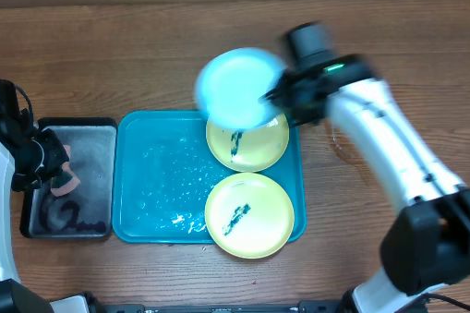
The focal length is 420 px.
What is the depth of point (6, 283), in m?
0.400
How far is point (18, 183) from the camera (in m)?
0.684
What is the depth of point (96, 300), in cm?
71.9
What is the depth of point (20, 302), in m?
0.409
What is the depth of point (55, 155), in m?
0.688
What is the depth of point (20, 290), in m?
0.416
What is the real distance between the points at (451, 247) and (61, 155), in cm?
55.5
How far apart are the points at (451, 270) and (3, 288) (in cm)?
46.6
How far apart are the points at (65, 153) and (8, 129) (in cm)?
16.4
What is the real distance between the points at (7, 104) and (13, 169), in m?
0.128
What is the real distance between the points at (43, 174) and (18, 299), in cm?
30.6
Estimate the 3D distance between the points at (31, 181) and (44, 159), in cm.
4.5
